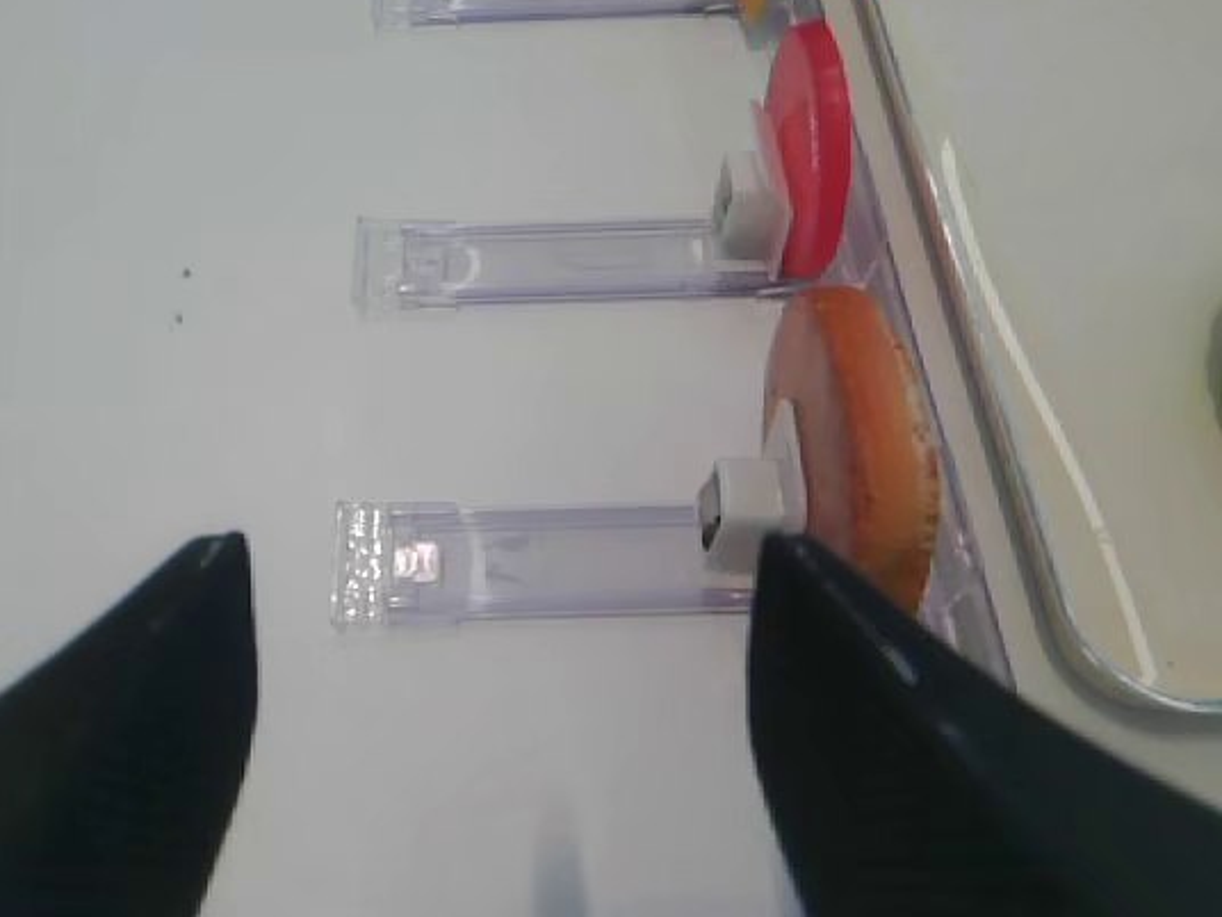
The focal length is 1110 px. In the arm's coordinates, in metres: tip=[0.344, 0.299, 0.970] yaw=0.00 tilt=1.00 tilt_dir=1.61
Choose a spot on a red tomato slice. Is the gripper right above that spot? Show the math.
Red tomato slice: at (810, 142)
Spot straight below the gripper: (551, 894)
Error right in the image ≈ 0.088 m
Error up in the image ≈ 0.190 m
Image right, in the arm's axes = (cos(yaw), sin(yaw)) = (cos(0.00), sin(0.00)) = (1.000, 0.000)
Image up, in the arm's axes = (-sin(yaw), cos(yaw)) = (0.000, 1.000)
Move = error right · image right + error up · image up = 0.088 · (1.000, 0.000) + 0.190 · (0.000, 1.000) = (0.088, 0.190) m
Goal = tip + move = (0.344, 0.299) + (0.088, 0.190) = (0.432, 0.489) m
Distance to move = √(0.088² + 0.190²) = 0.209 m
Lined up (within 0.02 m)? 0.209 ≥ 0.02, so no
